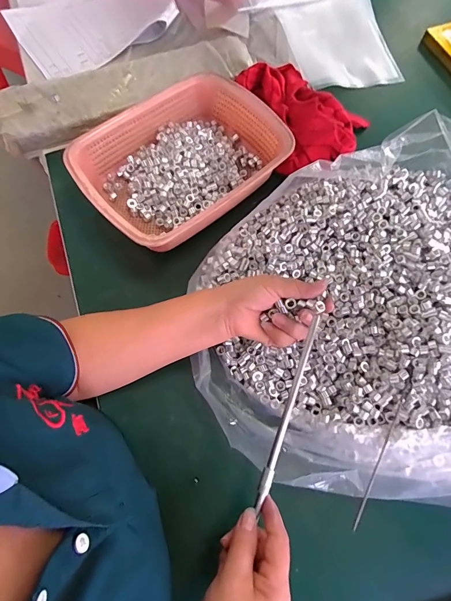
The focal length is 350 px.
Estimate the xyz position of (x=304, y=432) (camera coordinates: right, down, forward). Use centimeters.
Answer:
(9.4, 15.7, 41.3)

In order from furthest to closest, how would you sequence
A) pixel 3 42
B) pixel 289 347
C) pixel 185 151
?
1. pixel 3 42
2. pixel 185 151
3. pixel 289 347

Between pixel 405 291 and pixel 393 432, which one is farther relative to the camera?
pixel 405 291

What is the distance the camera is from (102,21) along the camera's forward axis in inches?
27.15

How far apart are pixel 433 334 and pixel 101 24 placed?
0.816 meters

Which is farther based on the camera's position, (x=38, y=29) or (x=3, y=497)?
(x=38, y=29)

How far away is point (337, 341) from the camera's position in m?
0.444

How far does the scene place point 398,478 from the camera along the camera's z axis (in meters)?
0.373

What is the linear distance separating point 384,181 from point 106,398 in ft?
1.575

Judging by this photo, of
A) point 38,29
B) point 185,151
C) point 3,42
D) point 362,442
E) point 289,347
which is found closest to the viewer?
point 362,442

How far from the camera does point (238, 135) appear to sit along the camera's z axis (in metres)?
0.590

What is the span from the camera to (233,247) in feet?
1.588

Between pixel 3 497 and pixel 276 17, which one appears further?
pixel 276 17

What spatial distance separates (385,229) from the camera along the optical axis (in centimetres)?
46.7

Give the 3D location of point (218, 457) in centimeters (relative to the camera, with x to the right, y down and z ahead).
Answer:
(-0.8, 19.2, 42.6)

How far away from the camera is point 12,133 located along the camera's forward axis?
53.5cm

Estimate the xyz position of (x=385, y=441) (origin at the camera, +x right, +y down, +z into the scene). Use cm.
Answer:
(17.8, 15.7, 38.7)

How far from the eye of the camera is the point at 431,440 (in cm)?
38.3

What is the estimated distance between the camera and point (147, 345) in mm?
398

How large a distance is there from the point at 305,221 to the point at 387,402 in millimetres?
257

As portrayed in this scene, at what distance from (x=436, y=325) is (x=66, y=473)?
1.362ft

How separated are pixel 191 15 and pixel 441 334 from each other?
0.764 meters

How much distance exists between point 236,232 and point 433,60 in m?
0.600
